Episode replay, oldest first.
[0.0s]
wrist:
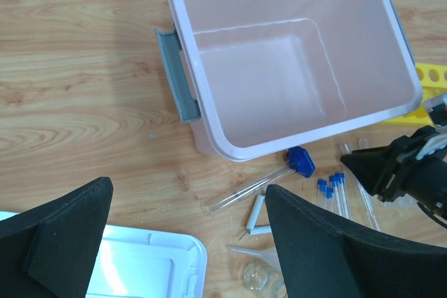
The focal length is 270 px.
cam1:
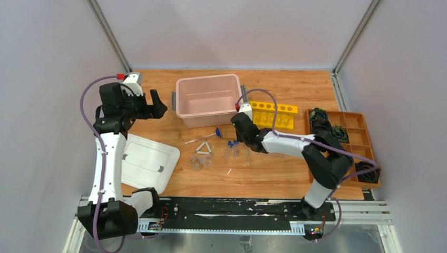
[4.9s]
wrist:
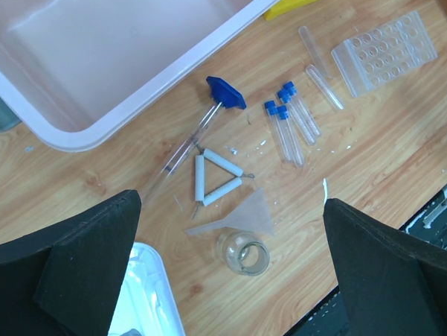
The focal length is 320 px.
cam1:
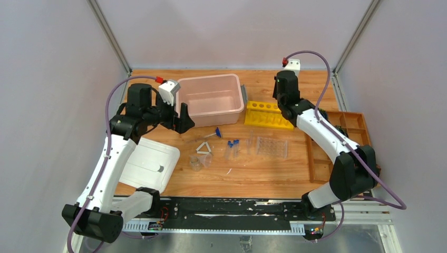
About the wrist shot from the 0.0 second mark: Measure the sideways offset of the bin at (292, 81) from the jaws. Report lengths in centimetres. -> 17.5 cm right
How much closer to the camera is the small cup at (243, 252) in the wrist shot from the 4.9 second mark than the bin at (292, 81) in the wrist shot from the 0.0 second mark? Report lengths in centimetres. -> 14.5 cm
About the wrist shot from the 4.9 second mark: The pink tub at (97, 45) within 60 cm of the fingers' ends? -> Yes
